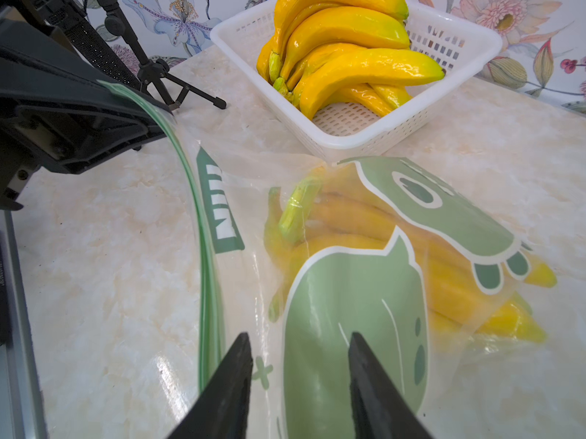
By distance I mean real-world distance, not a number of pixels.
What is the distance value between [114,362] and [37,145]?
0.755ft

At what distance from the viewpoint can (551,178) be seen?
28.9cm

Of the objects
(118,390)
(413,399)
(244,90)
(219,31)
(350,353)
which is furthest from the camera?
(244,90)

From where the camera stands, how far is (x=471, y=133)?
1.119ft

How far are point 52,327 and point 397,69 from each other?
0.481 m

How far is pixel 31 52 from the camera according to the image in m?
0.119

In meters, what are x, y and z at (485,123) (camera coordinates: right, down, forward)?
(0.284, -0.133, 0.346)

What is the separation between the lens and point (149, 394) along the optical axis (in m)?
0.253

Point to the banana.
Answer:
[359, 224]

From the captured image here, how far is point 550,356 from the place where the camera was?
21.2 centimetres

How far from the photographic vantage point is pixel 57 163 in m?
0.149

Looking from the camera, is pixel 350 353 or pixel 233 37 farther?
pixel 233 37

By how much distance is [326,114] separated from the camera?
0.398 metres

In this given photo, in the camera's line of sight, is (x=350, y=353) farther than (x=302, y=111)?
No

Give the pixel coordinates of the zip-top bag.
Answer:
[359,304]

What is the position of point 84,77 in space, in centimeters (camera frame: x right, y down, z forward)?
(-10.4, -6.6, 12.4)

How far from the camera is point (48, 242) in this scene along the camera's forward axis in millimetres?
368

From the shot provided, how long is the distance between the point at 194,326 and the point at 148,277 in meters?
0.092

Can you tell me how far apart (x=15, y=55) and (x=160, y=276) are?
9.50 inches
